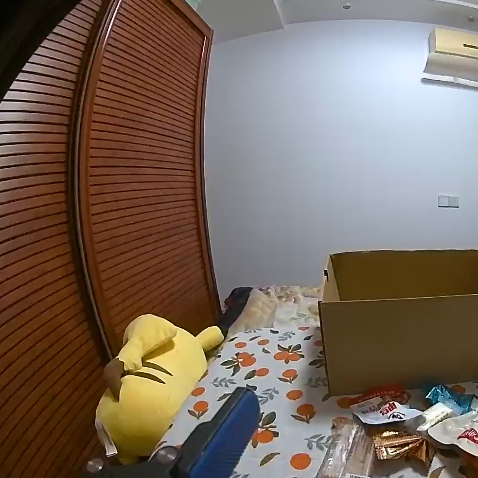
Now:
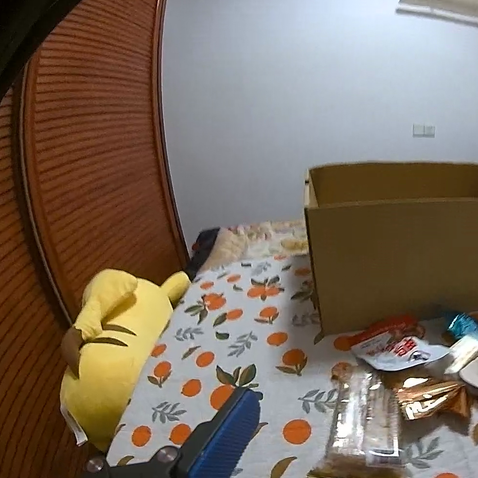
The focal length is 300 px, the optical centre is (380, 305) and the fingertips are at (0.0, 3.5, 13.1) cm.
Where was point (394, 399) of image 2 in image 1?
[372, 444]
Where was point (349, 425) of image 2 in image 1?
[336, 458]
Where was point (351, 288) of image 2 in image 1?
[352, 361]
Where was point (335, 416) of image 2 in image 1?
[328, 451]
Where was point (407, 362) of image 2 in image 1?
[387, 419]
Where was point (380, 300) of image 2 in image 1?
[375, 372]
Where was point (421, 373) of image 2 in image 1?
[399, 428]
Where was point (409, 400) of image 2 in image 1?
[382, 445]
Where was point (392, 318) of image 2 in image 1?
[385, 386]
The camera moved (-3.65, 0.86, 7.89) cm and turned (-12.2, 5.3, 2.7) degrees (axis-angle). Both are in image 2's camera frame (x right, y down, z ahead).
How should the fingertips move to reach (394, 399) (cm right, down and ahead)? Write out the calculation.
In image 1: (372, 444)
Lens distortion: large, but it mostly cancels out here
Corrected for the turn = (372, 444) rotated by (12.2, -5.3, -2.7) degrees = (350, 374)
Parallax in x = 350 - 394 = -44 px
Pixels from centre = 350 - 380 = -30 px
Depth = (focal length * move right - pixels from centre * move ahead) / parallax = (300 * (-3.65) - (-30) * 7.89) / (-44) = (-1095 - (-236.7)) / (-44) = -858.3 / (-44) = 19.5 cm
Right of the camera ≈ 1.0 cm
Down from the camera ≈ 6.4 cm
From the fingertips = (right, down, depth) - fingertips = (1.0, 6.4, 19.5) - (0.0, 3.5, 13.1) = (1.0, 2.9, 6.4) cm
Is that point where the fingertips would close? no
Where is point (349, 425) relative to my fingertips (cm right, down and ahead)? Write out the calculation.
In image 1: (336, 458)
Lens distortion: too large to triangulate
Estimated depth ≈ 17.3 cm
Right of the camera ≈ -1.9 cm
Down from the camera ≈ 7.4 cm
From the fingertips = (right, down, depth) - fingertips = (-1.9, 7.4, 17.3) - (0.0, 3.5, 13.1) = (-1.9, 3.9, 4.2) cm
Is that point where the fingertips would close? no
